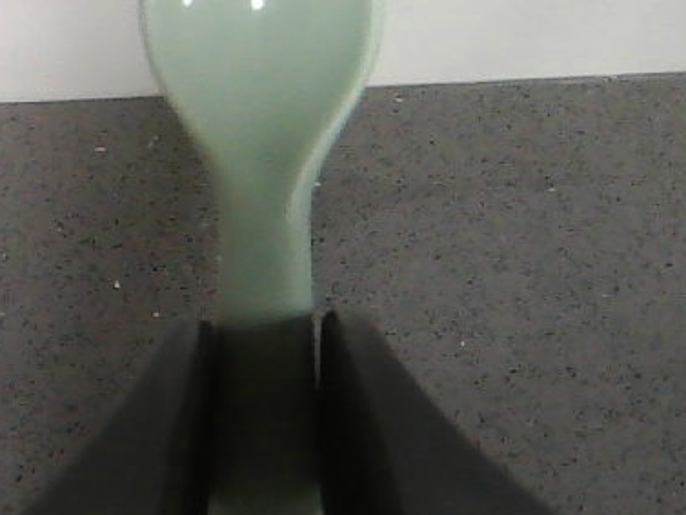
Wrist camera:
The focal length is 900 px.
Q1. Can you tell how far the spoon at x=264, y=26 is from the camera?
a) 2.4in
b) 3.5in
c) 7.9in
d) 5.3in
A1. d

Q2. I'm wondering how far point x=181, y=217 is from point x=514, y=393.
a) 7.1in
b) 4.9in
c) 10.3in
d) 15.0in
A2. a

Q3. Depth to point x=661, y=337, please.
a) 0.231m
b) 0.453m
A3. b

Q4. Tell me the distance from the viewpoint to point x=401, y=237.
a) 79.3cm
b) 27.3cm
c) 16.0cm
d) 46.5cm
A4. d

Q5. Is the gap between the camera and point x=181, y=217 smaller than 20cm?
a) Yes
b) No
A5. b

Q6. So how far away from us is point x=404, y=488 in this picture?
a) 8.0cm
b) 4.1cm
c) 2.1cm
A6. a

